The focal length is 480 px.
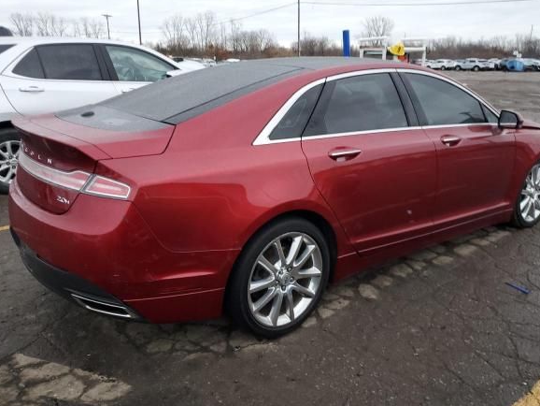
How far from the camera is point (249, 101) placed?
2.65m

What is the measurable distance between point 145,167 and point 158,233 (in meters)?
0.31

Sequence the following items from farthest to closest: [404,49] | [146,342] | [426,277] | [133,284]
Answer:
[404,49] → [426,277] → [146,342] → [133,284]

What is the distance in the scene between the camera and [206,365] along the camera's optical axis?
256 centimetres

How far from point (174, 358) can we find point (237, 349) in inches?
13.8

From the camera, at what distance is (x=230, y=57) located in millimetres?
47157

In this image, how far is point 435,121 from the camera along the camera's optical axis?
3485 millimetres

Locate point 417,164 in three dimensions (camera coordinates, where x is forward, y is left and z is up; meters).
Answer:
(3.24, -1.00, 0.26)

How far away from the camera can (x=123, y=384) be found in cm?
241

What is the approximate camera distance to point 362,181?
2.94 m

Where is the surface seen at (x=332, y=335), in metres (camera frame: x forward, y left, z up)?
(2.82, -0.37, -0.78)

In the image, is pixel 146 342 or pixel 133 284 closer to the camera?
pixel 133 284

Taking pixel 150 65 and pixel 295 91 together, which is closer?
pixel 295 91

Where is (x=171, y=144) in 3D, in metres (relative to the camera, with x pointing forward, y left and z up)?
(2.35, 0.48, 0.29)

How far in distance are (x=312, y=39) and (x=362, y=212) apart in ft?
228

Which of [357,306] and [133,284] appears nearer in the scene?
[133,284]

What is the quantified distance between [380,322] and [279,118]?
1393mm

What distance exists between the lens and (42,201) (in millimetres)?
2462

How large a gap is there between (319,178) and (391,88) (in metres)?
1.03

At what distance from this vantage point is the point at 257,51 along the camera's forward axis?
5794 centimetres

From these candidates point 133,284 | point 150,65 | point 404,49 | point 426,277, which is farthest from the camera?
point 404,49

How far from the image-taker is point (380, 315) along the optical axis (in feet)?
9.96

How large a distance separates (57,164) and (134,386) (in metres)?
1.17
